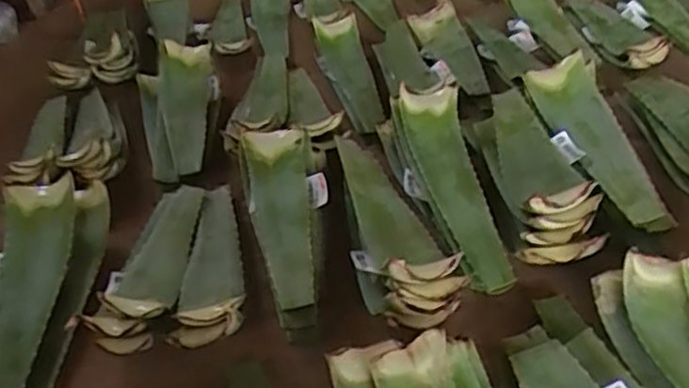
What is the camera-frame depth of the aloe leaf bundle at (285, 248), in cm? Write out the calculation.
Edge pixels: (278, 130), (292, 342)
Actual size across the view ≈ 34.8 cm
Size in pixels = √((292 − 278)² + (342 − 130)²) = 212 px
Focal length ≈ 700 px
Depth = focal length × actual size / size in pixels = 700 × 34.8 / 212 = 114.9 cm
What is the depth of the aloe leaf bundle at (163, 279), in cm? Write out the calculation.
Edge pixels: (182, 185), (182, 346)
Actual size across the view ≈ 26.5 cm
Size in pixels = 346 − 185 = 161 px
Depth = focal length × actual size / size in pixels = 700 × 26.5 / 161 = 115.2 cm
